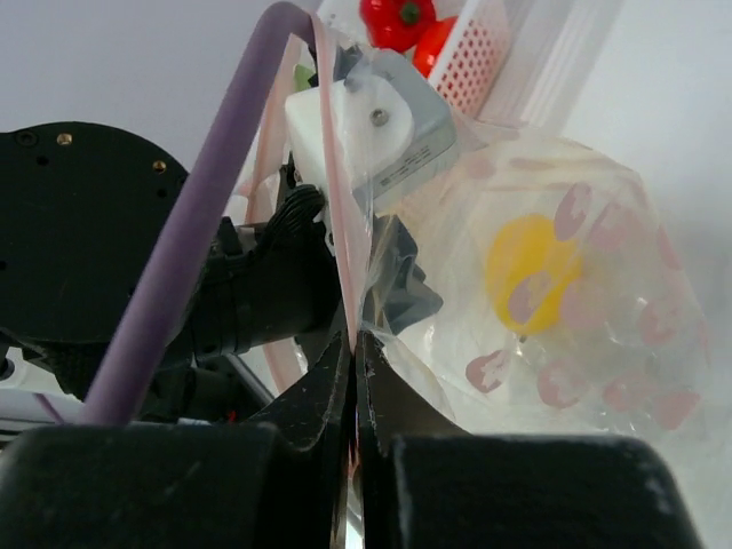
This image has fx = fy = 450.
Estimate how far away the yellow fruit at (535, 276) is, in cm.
34.4
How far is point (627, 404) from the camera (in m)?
0.307
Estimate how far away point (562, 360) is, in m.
0.337
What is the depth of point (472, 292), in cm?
36.5
